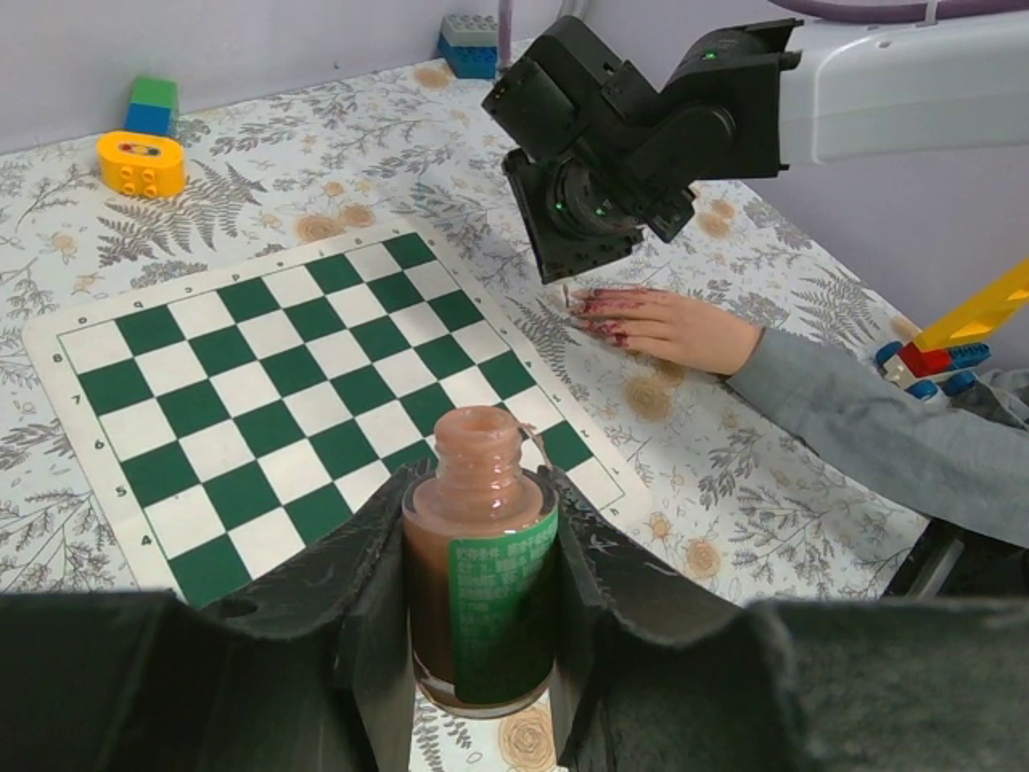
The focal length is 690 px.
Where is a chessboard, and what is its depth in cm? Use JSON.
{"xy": [254, 381], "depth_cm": 49.0}
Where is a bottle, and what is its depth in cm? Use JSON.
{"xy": [481, 515], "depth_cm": 10.1}
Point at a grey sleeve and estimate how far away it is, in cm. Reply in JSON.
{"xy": [959, 467], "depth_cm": 57.8}
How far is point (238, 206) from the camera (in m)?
0.583
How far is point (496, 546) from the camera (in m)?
0.100
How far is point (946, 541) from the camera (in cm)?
58.5
